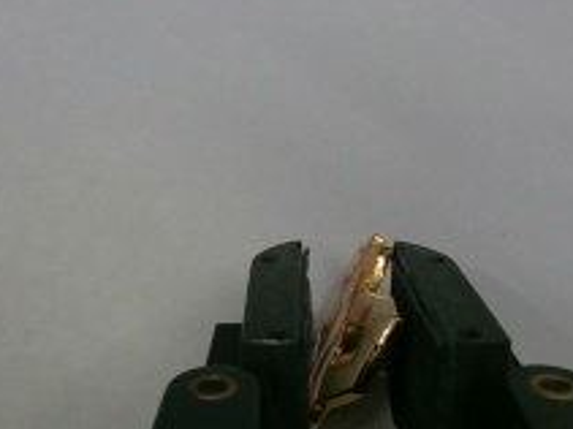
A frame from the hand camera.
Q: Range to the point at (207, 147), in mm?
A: 133 mm.
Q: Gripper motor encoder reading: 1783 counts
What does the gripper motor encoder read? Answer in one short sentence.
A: The gripper motor encoder reads 1783 counts.
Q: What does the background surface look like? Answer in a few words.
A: Plain, pale grey surface
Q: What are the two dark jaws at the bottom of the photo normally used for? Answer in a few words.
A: Gripping and holding things
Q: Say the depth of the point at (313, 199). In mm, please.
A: 126 mm.
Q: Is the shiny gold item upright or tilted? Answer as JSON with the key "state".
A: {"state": "tilted"}
